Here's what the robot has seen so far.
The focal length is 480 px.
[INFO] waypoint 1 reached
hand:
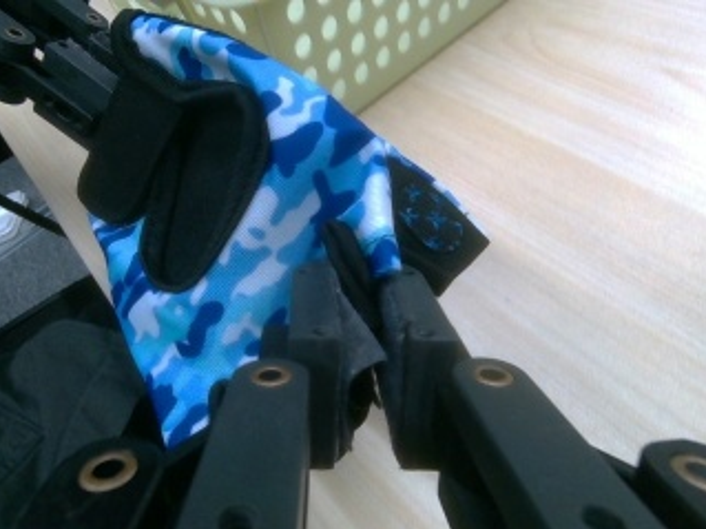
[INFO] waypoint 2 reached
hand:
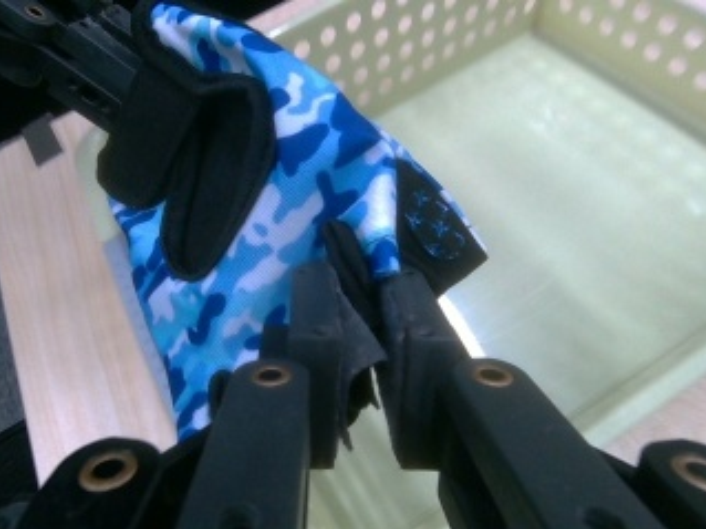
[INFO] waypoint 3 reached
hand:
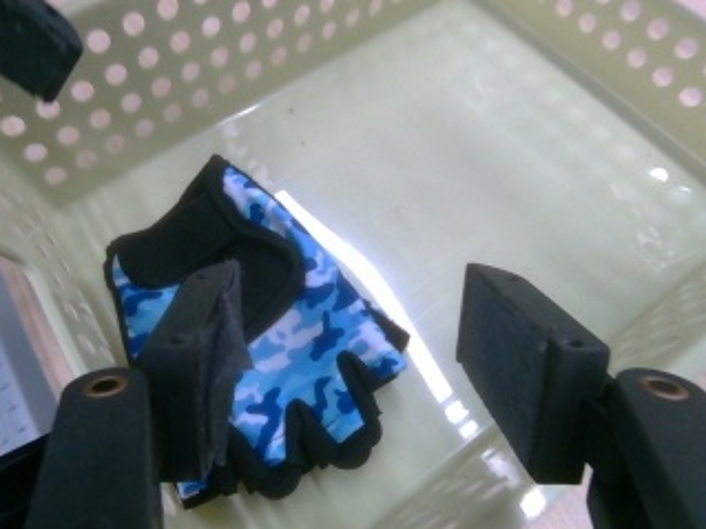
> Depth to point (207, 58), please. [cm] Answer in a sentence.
Point (207, 58) appears at a camera distance of 21.1 cm.
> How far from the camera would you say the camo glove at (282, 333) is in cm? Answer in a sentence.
The camera sees the camo glove at (282, 333) at a depth of 17.1 cm.
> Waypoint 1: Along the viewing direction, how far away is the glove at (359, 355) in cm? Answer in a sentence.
Relative to the camera, the glove at (359, 355) sits at a depth of 7.8 cm.
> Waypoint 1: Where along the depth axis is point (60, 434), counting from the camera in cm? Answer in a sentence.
Measured from the camera, point (60, 434) is 25.0 cm away.
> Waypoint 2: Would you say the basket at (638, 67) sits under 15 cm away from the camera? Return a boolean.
false
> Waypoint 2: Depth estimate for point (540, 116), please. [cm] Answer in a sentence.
Point (540, 116) lies at roughly 28.2 cm from the camera.
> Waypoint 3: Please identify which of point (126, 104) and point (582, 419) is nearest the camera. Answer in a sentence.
Comparing point (126, 104) and point (582, 419), the smaller distance from the camera belongs to point (582, 419).
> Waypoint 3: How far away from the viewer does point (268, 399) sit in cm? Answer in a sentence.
From the look of it, point (268, 399) is 16.7 cm from the camera.
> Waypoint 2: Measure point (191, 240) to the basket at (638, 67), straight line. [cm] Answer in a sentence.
As the crow flies, point (191, 240) to the basket at (638, 67) is 26.4 cm.
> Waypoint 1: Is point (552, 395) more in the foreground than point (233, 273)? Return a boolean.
false
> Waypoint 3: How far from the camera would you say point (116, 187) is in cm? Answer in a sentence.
Along the camera's viewing axis, point (116, 187) is 22.4 cm out.
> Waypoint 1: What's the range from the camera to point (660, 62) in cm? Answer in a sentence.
The z-distance from the camera to point (660, 62) is 23.8 cm.
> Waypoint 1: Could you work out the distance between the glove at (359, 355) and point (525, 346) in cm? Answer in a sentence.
From the glove at (359, 355) to point (525, 346) it is 10.8 cm.
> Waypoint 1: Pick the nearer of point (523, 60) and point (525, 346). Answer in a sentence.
The nearer to the camera, of point (523, 60) and point (525, 346), is point (525, 346).
